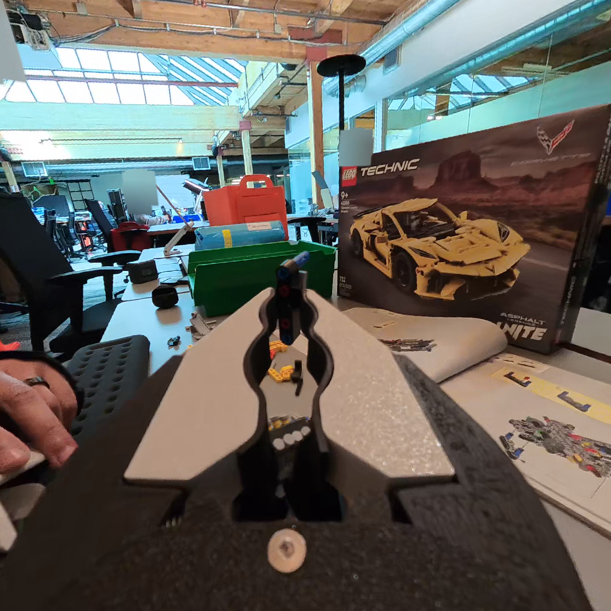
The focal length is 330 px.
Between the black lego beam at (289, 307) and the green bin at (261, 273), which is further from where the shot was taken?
green bin

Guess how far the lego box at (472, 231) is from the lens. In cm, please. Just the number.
45.3

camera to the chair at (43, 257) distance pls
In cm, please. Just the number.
132.3

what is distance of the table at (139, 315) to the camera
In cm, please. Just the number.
65.4

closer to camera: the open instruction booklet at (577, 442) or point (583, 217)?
open instruction booklet at (577, 442)

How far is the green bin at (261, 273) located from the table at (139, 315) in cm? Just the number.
27.0

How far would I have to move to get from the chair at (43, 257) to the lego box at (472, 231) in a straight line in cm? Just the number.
157.9

